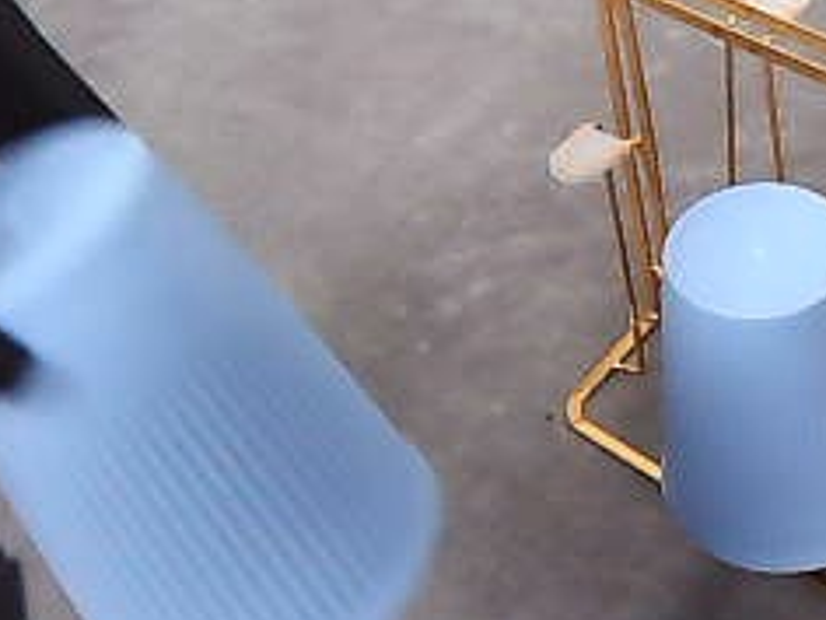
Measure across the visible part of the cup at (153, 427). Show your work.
Real span ≈ 6.2 cm
Edges: (32, 530), (294, 309)
Span in pixels = √((294 − 32)² + (530 − 309)²) = 343 px
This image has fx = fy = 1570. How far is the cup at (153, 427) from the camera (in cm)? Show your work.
Distance from the camera = focal length × real span / span in pixels = 1570 × 6.2 / 343 = 28.4 cm
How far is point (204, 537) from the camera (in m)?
0.28
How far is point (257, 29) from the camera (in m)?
0.82
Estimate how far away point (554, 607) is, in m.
0.55
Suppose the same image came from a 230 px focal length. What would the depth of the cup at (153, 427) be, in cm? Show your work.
Distance from the camera = focal length × real span / span in pixels = 230 × 6.2 / 343 = 4.2 cm
